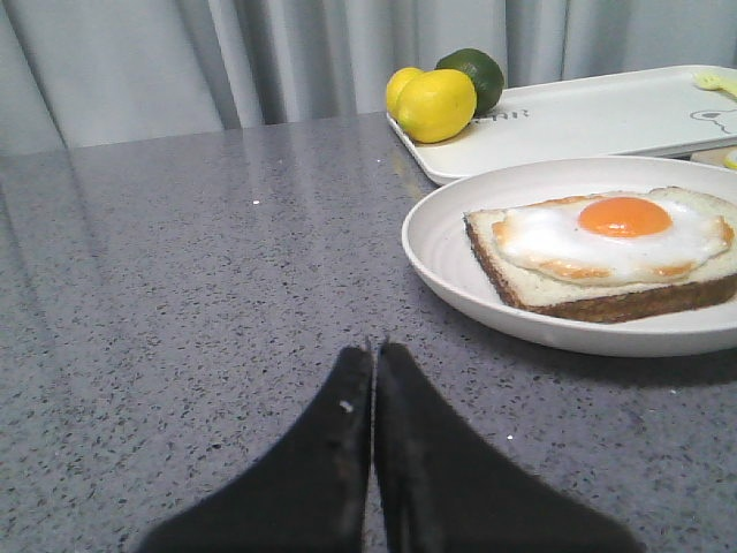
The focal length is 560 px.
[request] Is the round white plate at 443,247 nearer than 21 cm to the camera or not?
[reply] No.
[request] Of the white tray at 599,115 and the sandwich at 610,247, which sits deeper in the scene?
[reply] The more distant is the white tray.
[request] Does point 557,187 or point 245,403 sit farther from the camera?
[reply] It would be point 557,187.
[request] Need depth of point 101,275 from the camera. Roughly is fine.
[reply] Its depth is about 35 cm.
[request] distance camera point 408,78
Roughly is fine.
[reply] Depth: 57 cm.
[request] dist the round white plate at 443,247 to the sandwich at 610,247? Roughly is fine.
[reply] Around 9 cm.
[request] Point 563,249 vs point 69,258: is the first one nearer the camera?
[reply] Yes.
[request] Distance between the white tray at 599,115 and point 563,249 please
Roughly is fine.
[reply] roughly 34 cm
